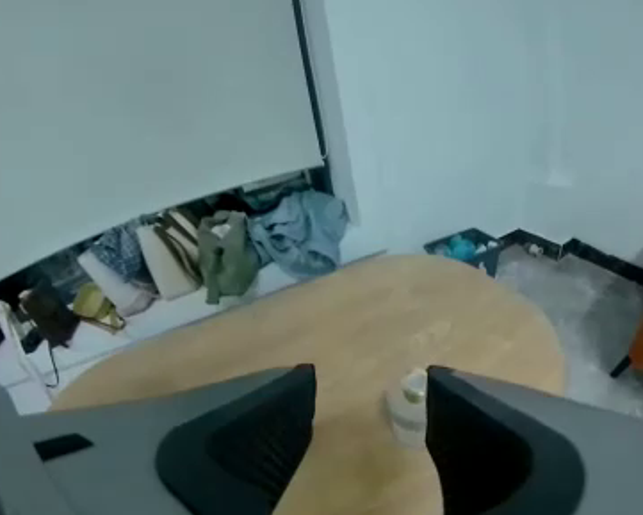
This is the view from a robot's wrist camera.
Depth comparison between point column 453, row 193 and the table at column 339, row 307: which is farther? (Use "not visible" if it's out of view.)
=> Point column 453, row 193.
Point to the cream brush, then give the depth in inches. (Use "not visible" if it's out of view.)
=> not visible
